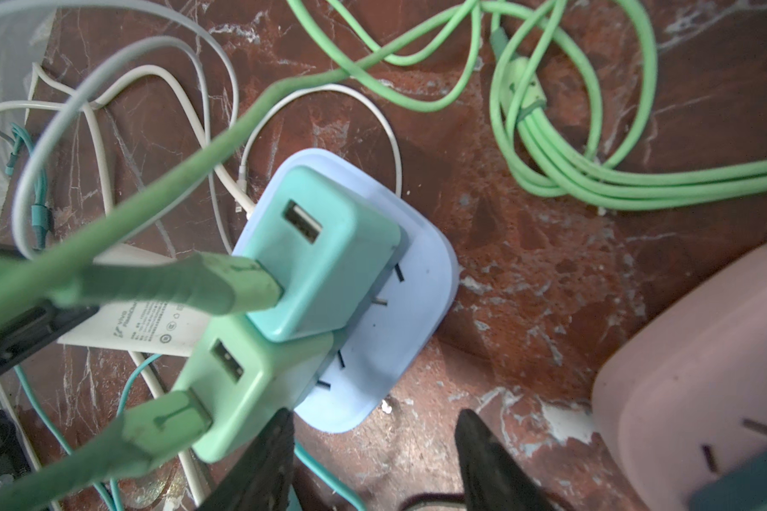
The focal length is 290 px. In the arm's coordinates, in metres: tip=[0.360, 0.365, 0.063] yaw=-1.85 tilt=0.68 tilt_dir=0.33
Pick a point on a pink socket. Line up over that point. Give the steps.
Pink socket: at (702, 376)
Where the gripper would land: (388, 399)
Error right in the picture ≈ 0.090 m
Error up in the picture ≈ 0.019 m
Picture right, in the arm's axes = (cos(yaw), sin(yaw)) = (cos(-1.85), sin(-1.85)) = (-0.276, -0.961)
Picture up, in the arm's axes = (-sin(yaw), cos(yaw)) = (0.961, -0.276)
Move = error right × picture right + error up × picture up = 0.090 × (-0.276, -0.961) + 0.019 × (0.961, -0.276) = (-0.007, -0.092) m
Target = tip + move = (0.360, 0.365) + (-0.007, -0.092) = (0.353, 0.273) m
Length of the move = √((-0.007)² + (-0.092)²) = 0.092 m
Lined up before the move (within 0.02 m)? 0.092 ≥ 0.02, so no
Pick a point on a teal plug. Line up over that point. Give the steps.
Teal plug: at (322, 256)
Where the gripper would land: (388, 399)
Error right in the picture ≈ 0.002 m
Error up in the picture ≈ 0.048 m
Picture right, in the arm's axes = (cos(yaw), sin(yaw)) = (cos(-1.85), sin(-1.85)) = (-0.276, -0.961)
Picture up, in the arm's axes = (-sin(yaw), cos(yaw)) = (0.961, -0.276)
Move = error right × picture right + error up × picture up = 0.002 × (-0.276, -0.961) + 0.048 × (0.961, -0.276) = (0.046, -0.015) m
Target = tip + move = (0.360, 0.365) + (0.046, -0.015) = (0.406, 0.350) m
Length of the move = √(0.046² + (-0.015)²) = 0.048 m
Lined up before the move (within 0.02 m)? 0.048 ≥ 0.02, so no
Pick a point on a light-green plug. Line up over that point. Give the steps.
Light-green plug: at (256, 384)
Where the gripper would land: (388, 399)
Error right in the picture ≈ -0.019 m
Error up in the picture ≈ 0.018 m
Picture right, in the arm's axes = (cos(yaw), sin(yaw)) = (cos(-1.85), sin(-1.85)) = (-0.276, -0.961)
Picture up, in the arm's axes = (-sin(yaw), cos(yaw)) = (0.961, -0.276)
Move = error right × picture right + error up × picture up = -0.019 × (-0.276, -0.961) + 0.018 × (0.961, -0.276) = (0.023, 0.013) m
Target = tip + move = (0.360, 0.365) + (0.023, 0.013) = (0.383, 0.378) m
Length of the move = √(0.023² + 0.013²) = 0.026 m
Lined up before the move (within 0.02 m)? 0.026 ≥ 0.02, so no
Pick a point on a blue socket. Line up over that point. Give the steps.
Blue socket: at (398, 318)
Where the gripper would land: (388, 399)
Error right in the picture ≈ 0.005 m
Error up in the picture ≈ 0.030 m
Picture right, in the arm's axes = (cos(yaw), sin(yaw)) = (cos(-1.85), sin(-1.85)) = (-0.276, -0.961)
Picture up, in the arm's axes = (-sin(yaw), cos(yaw)) = (0.961, -0.276)
Move = error right × picture right + error up × picture up = 0.005 × (-0.276, -0.961) + 0.030 × (0.961, -0.276) = (0.027, -0.013) m
Target = tip + move = (0.360, 0.365) + (0.027, -0.013) = (0.387, 0.352) m
Length of the move = √(0.027² + (-0.013)²) = 0.030 m
Lined up before the move (within 0.02 m)? 0.030 ≥ 0.02, so no
